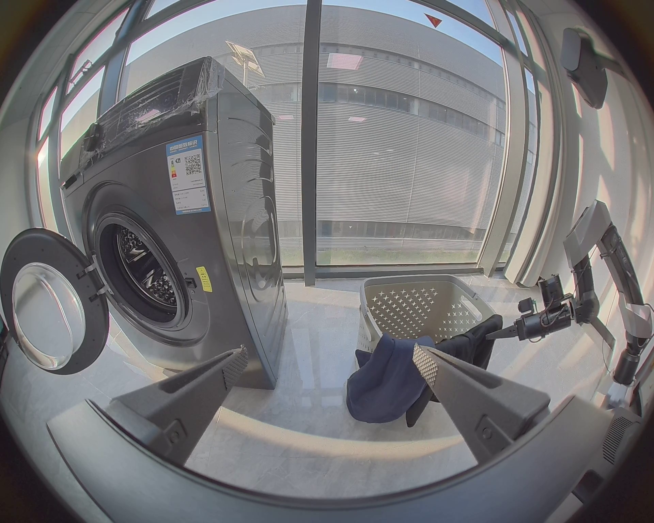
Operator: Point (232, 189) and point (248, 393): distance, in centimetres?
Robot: approx. 63.6 centimetres
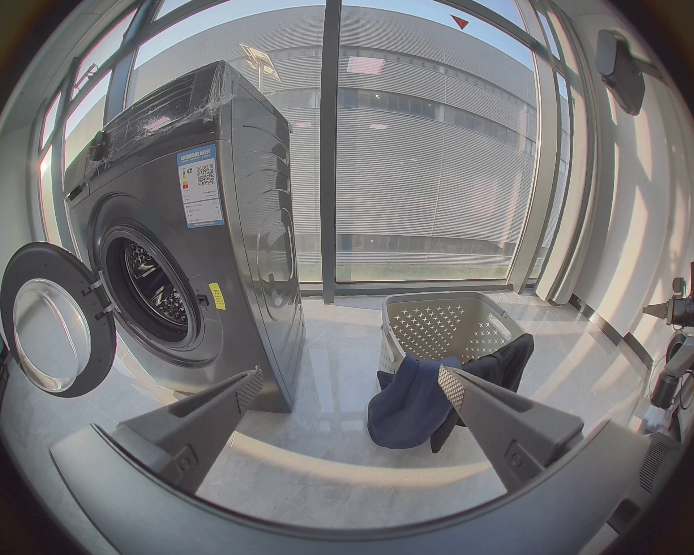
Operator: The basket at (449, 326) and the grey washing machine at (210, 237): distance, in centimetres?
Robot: approx. 71.4 centimetres
